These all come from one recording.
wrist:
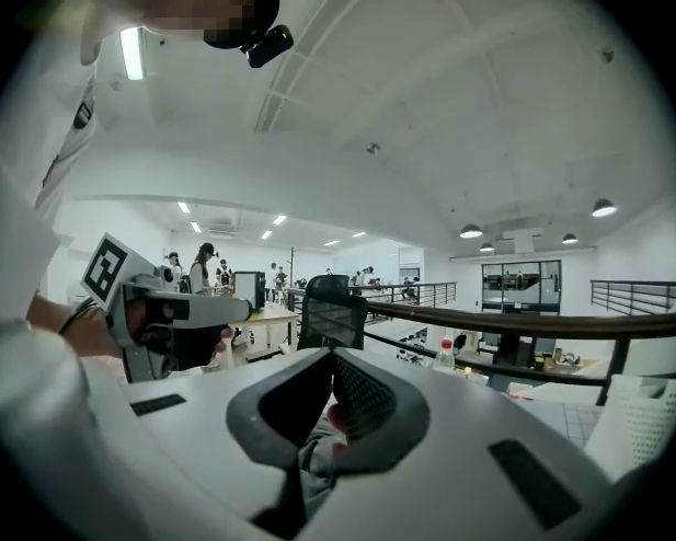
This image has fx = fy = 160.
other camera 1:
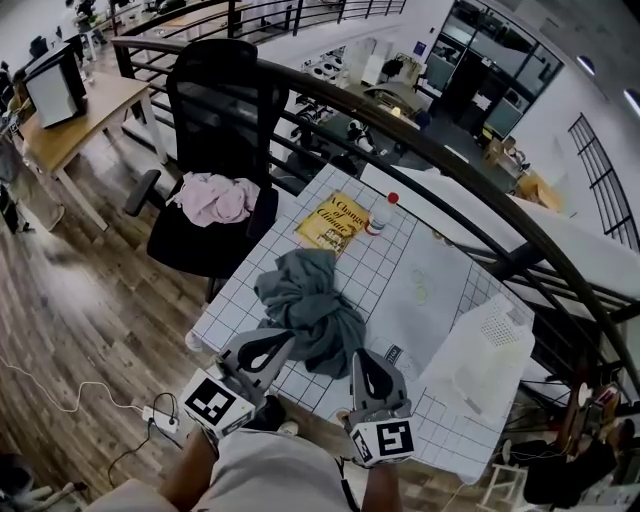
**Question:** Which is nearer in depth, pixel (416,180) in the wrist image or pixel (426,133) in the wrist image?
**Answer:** pixel (426,133) in the wrist image

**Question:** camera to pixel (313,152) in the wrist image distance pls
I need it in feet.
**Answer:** 8.0

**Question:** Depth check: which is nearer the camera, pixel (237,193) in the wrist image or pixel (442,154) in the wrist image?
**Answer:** pixel (237,193) in the wrist image

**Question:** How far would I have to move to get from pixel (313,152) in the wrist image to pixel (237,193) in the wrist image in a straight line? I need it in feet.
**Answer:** 4.9

